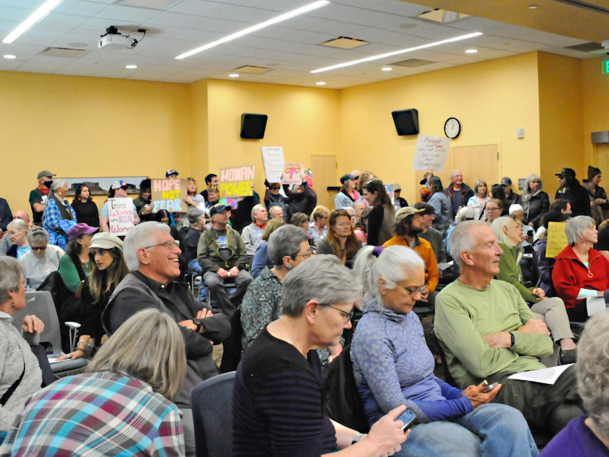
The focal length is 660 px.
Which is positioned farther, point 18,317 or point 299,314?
point 18,317

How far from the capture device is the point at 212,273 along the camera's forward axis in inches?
269

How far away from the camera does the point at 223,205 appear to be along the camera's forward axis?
7.39 meters

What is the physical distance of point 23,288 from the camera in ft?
9.77

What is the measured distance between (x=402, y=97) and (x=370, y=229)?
7.58 m

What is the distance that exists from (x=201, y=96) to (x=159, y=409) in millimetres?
12342

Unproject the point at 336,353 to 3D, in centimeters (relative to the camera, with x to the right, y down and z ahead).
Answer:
(16, 64, 338)

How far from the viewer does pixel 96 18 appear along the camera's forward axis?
28.3 feet

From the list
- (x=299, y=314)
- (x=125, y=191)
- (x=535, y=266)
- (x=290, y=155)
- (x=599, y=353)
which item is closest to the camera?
(x=599, y=353)

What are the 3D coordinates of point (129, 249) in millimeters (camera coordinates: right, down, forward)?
(-843, 101, 3200)

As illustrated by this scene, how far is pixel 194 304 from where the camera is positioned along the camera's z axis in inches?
133

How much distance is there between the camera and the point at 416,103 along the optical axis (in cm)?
1348

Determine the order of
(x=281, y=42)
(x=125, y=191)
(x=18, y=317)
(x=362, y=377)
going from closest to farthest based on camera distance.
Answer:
(x=362, y=377), (x=18, y=317), (x=281, y=42), (x=125, y=191)

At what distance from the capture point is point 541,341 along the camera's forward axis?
3.12 meters

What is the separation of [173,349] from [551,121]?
10829mm

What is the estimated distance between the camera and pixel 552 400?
2.74 meters

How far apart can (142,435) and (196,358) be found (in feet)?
3.66

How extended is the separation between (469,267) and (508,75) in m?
9.43

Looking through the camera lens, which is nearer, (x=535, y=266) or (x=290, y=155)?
(x=535, y=266)

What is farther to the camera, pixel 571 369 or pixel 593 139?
pixel 593 139

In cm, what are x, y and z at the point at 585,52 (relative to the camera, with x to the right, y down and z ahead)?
(496, -310, 1147)

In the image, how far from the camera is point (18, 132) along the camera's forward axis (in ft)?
40.6

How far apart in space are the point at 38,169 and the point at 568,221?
10434 millimetres
